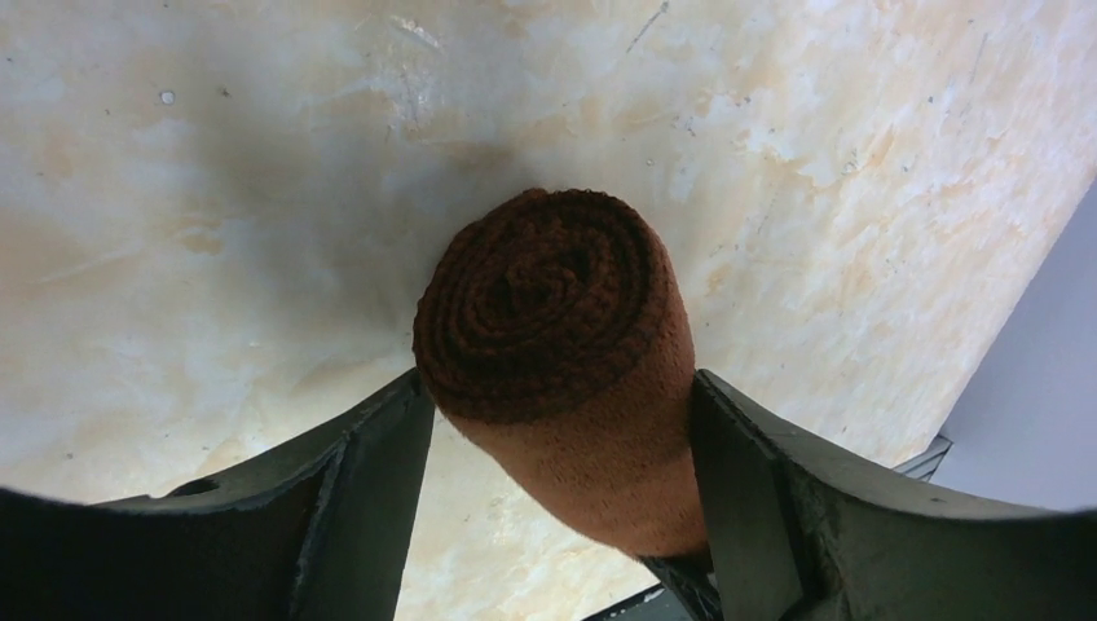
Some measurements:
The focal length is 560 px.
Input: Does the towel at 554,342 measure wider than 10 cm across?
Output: No.
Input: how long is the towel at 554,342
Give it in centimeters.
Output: Approximately 9.0 cm.
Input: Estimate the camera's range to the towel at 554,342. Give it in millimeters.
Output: Approximately 122 mm.
